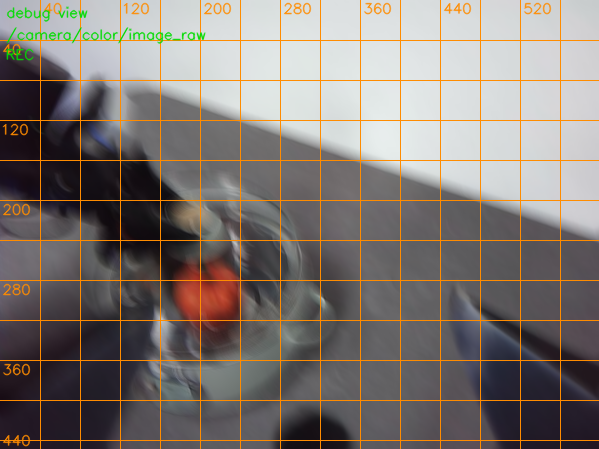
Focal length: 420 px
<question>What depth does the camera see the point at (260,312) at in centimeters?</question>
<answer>approximately 58.0cm</answer>
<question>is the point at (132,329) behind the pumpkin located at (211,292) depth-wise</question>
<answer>no</answer>
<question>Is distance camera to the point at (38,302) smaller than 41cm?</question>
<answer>no</answer>
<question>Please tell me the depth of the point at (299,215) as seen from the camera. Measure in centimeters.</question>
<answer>approximately 77.1cm</answer>
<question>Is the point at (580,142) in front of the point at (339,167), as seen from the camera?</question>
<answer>yes</answer>
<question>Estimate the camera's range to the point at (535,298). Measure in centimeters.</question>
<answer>approximately 66.3cm</answer>
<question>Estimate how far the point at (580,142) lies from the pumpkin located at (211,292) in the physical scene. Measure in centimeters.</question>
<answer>approximately 61.6cm</answer>
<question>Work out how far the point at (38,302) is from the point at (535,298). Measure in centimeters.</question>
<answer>approximately 74.5cm</answer>
